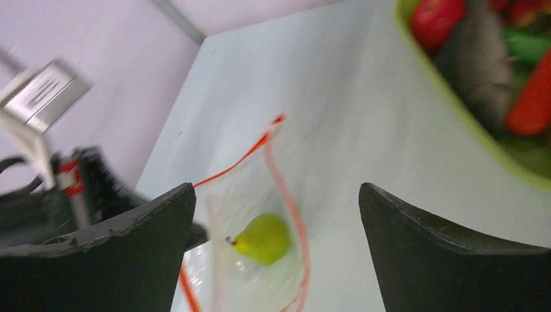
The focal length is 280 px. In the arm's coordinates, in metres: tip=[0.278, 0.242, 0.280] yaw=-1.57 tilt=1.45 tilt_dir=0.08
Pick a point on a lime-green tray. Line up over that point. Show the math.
Lime-green tray: pixel (531, 175)
Where the gripper would land: (397, 263)
Gap right in the image ≈ 0.154 m
Gap up in the image ≈ 0.072 m
Image right, in the arm's axes = (cos(yaw), sin(yaw)) = (cos(-1.57), sin(-1.57)) = (0.001, -1.000)
Image up, in the arm's axes = (-sin(yaw), cos(yaw)) = (1.000, 0.001)
Move = gap right × image right + gap up × image up = 0.154 × (0.001, -1.000) + 0.072 × (1.000, 0.001) = (0.072, -0.154) m
Target = tip + move = (0.278, 0.242) + (0.072, -0.154) = (0.350, 0.088) m
Distance to move = √(0.072² + (-0.154)²) = 0.170 m
Lined up before moving (within 0.02 m)? 0.170 ≥ 0.02, so no
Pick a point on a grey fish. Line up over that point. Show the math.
Grey fish: pixel (473, 63)
Where the gripper would land: (397, 263)
Gap right in the image ≈ 0.147 m
Gap up in the image ≈ 0.210 m
Image right, in the arm's axes = (cos(yaw), sin(yaw)) = (cos(-1.57), sin(-1.57)) = (0.001, -1.000)
Image up, in the arm's axes = (-sin(yaw), cos(yaw)) = (1.000, 0.001)
Move = gap right × image right + gap up × image up = 0.147 × (0.001, -1.000) + 0.210 × (1.000, 0.001) = (0.210, -0.147) m
Target = tip + move = (0.278, 0.242) + (0.210, -0.147) = (0.488, 0.095) m
Distance to move = √(0.210² + (-0.147)²) = 0.256 m
Lined up before moving (within 0.02 m)? 0.256 ≥ 0.02, so no
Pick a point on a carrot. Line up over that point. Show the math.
Carrot: pixel (529, 118)
Where the gripper would land: (397, 263)
Gap right in the image ≈ 0.170 m
Gap up in the image ≈ 0.125 m
Image right, in the arm's axes = (cos(yaw), sin(yaw)) = (cos(-1.57), sin(-1.57)) = (0.001, -1.000)
Image up, in the arm's axes = (-sin(yaw), cos(yaw)) = (1.000, 0.001)
Move = gap right × image right + gap up × image up = 0.170 × (0.001, -1.000) + 0.125 × (1.000, 0.001) = (0.125, -0.170) m
Target = tip + move = (0.278, 0.242) + (0.125, -0.170) = (0.403, 0.072) m
Distance to move = √(0.125² + (-0.170)²) = 0.211 m
Lined up before moving (within 0.02 m)? 0.211 ≥ 0.02, so no
